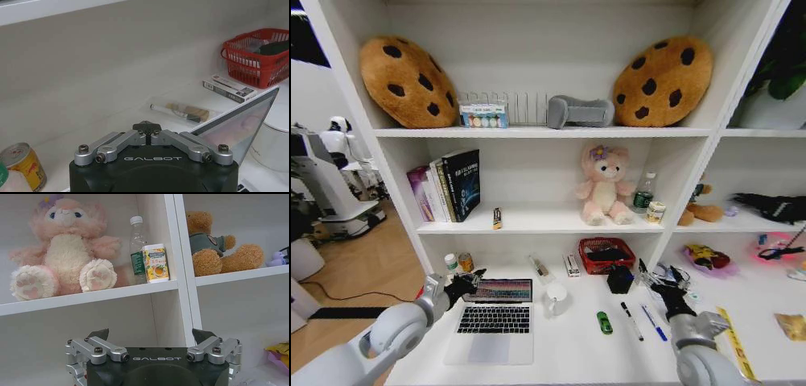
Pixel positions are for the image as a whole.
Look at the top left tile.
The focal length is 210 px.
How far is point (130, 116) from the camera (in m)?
0.583
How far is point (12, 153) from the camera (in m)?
0.389
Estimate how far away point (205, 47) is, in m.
0.678
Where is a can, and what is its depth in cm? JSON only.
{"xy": [24, 165], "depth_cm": 37.4}
